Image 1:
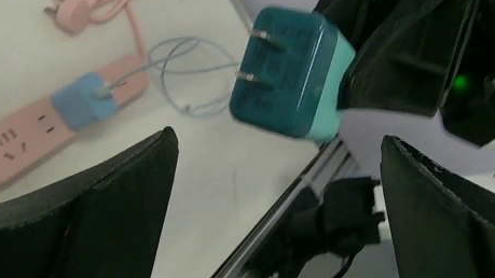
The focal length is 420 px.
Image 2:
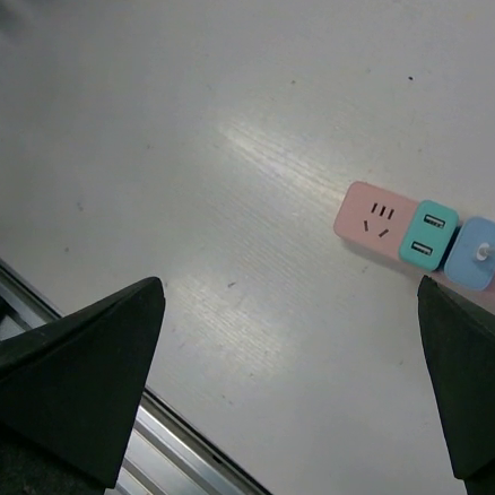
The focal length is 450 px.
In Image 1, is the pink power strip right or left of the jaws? left
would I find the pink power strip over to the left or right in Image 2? right
